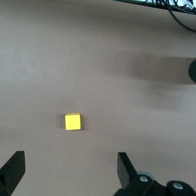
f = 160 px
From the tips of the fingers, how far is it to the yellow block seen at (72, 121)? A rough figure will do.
~36 centimeters.
